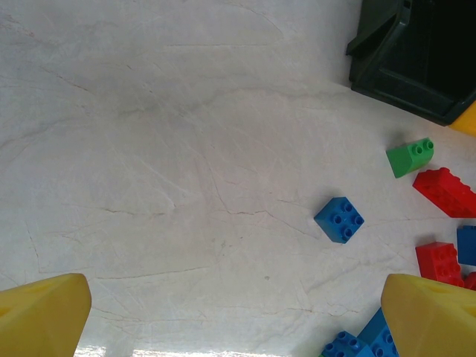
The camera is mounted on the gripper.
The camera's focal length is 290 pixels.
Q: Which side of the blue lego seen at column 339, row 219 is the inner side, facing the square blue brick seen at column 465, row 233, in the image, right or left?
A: Right
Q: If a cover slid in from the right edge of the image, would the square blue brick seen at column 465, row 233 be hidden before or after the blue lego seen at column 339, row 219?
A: Before
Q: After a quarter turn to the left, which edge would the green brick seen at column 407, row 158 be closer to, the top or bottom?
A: Top
